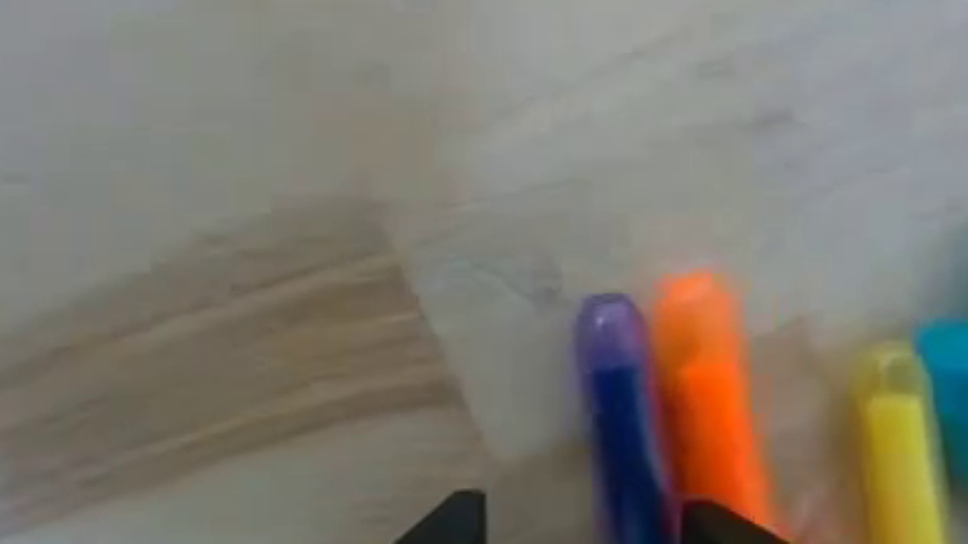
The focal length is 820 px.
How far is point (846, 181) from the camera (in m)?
0.110
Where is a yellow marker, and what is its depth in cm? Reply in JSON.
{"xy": [899, 442], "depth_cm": 11.7}
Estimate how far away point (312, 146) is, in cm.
9.6
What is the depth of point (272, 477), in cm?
10.7
